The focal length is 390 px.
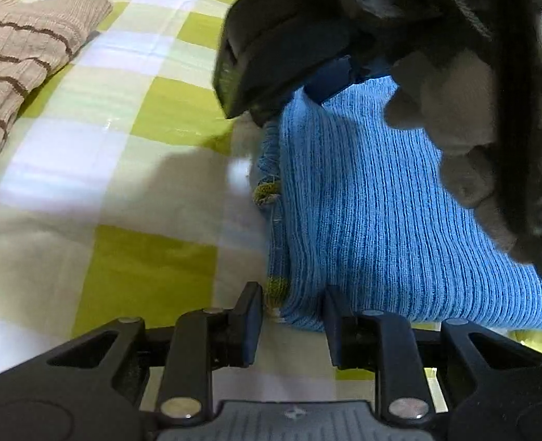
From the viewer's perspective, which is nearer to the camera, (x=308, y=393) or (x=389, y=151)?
(x=308, y=393)

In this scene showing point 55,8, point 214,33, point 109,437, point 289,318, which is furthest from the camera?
point 214,33

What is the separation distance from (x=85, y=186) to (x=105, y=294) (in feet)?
0.181

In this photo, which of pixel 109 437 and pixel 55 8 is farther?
pixel 55 8

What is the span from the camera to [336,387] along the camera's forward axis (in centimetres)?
14.7

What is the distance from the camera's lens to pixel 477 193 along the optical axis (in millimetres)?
98

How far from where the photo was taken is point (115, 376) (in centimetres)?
7.0

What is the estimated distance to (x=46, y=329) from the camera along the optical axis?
13.1 cm

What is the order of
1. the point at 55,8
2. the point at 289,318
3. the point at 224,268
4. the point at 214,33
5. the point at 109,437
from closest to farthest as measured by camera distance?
the point at 109,437 < the point at 289,318 < the point at 224,268 < the point at 55,8 < the point at 214,33

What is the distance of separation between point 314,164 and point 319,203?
0.024m

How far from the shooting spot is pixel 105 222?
0.164 meters

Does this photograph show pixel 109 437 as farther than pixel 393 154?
No

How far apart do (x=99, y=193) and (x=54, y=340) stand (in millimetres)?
71

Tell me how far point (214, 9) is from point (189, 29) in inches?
2.50

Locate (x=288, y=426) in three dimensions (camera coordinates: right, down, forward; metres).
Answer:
(0.002, 0.034, 0.057)

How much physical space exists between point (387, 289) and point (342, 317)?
0.185 ft

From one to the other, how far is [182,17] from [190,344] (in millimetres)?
294

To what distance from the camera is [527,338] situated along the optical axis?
18.1 cm

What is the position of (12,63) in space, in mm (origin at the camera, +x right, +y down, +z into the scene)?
(-153, -89, 176)

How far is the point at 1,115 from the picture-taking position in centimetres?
16.0

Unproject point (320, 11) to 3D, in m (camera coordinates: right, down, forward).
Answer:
(0.012, -0.054, 0.090)

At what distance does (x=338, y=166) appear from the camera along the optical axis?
19.4cm

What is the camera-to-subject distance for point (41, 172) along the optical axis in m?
0.166
